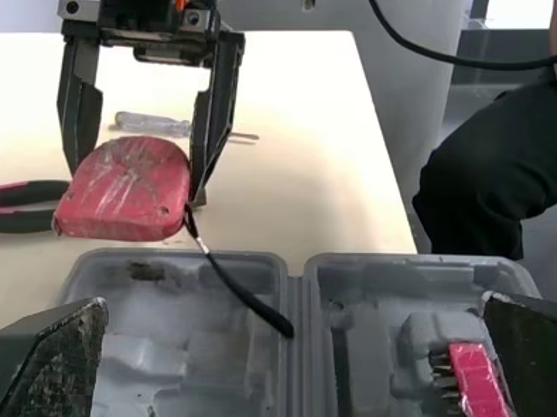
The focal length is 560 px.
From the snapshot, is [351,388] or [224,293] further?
[224,293]

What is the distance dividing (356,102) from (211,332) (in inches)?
12.15

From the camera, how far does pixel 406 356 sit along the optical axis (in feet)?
0.844

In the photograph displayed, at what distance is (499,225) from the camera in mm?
861

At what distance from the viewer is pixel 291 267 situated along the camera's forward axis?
31.8cm

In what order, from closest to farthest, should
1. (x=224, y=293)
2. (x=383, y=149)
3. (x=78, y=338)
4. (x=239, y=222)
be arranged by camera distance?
(x=78, y=338) → (x=224, y=293) → (x=239, y=222) → (x=383, y=149)

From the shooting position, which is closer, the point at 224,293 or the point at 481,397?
the point at 481,397

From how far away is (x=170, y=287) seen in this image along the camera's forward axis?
293 millimetres

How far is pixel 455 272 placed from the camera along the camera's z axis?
0.292m

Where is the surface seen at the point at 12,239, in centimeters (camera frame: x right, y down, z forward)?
(-16.5, 1.9, 33.4)

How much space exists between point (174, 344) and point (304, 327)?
2.46 inches

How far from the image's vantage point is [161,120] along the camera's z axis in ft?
1.522

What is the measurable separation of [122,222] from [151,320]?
64 mm

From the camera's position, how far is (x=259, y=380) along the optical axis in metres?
0.239

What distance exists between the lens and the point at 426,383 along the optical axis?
0.804 ft

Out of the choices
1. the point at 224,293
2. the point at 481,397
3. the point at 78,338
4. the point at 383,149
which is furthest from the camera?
the point at 383,149

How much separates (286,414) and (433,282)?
0.115 metres

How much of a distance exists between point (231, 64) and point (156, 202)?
0.070m

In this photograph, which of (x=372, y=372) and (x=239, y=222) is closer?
(x=372, y=372)

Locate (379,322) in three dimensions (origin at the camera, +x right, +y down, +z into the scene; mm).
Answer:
(50, 56, 273)

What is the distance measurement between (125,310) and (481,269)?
0.185 meters

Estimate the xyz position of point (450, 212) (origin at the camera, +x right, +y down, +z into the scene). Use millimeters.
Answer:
(265, 8, 880)

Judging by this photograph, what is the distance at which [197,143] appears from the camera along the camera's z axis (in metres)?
0.253
